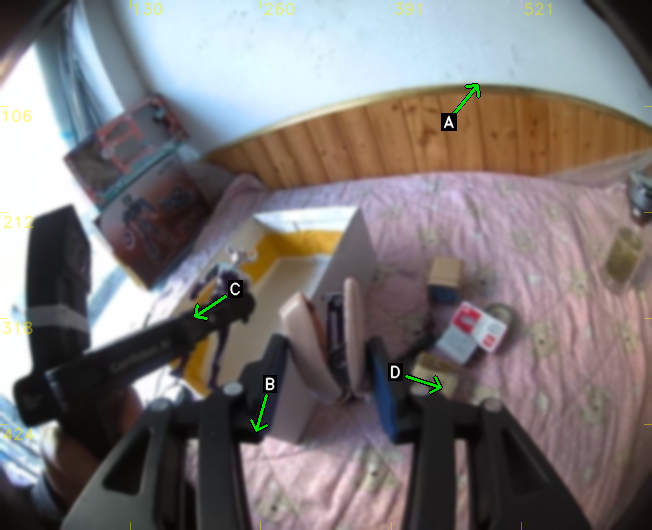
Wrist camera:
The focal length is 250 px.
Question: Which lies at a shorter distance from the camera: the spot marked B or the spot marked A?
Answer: Should be the spot marked B.

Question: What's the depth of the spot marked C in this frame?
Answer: Close to 13.1 centimeters.

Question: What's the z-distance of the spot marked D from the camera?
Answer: Its depth is about 22.4 centimeters.

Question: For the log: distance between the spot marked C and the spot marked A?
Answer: 63.5 centimeters or so.

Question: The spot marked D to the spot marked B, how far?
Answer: About 22.2 centimeters, straight-line.

